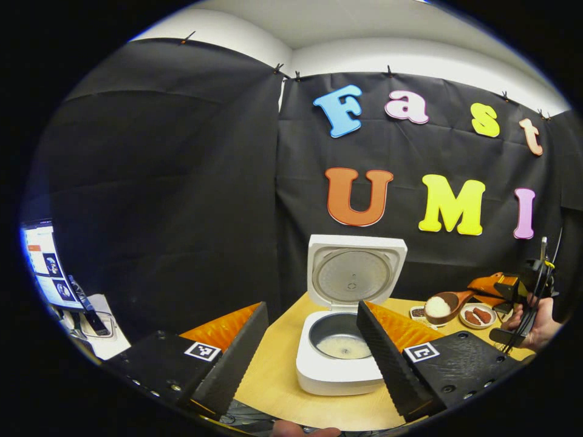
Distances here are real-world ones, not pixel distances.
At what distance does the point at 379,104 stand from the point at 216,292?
4.177ft

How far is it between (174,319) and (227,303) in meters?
0.28

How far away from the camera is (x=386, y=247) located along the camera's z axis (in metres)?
0.38

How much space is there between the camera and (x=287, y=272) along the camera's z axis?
3.335ft

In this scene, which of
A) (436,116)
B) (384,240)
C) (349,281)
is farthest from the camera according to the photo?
(436,116)

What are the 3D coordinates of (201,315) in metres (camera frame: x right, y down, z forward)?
(-0.417, 0.474, 0.692)

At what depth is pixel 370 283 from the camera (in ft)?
1.41

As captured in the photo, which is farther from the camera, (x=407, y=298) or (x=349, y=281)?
(x=407, y=298)

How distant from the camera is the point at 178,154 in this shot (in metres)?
0.59

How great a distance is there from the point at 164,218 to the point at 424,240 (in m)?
1.07

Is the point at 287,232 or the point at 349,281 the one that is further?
the point at 287,232

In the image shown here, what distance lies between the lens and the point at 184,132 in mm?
585

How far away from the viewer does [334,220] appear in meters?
0.90

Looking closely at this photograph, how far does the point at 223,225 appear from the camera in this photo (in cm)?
78.3

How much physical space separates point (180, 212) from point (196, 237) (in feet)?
0.42

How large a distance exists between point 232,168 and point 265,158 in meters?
0.20

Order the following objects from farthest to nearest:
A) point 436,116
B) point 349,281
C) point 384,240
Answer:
point 436,116, point 349,281, point 384,240

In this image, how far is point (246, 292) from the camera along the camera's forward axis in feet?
2.88

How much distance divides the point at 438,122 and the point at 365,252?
0.83 m

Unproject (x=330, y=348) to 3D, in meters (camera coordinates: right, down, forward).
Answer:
(0.084, 0.384, 0.389)

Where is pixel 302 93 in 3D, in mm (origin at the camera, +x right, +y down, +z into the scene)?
(32, -822, 903)

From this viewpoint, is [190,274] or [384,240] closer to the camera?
[384,240]

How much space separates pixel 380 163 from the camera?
0.79 metres
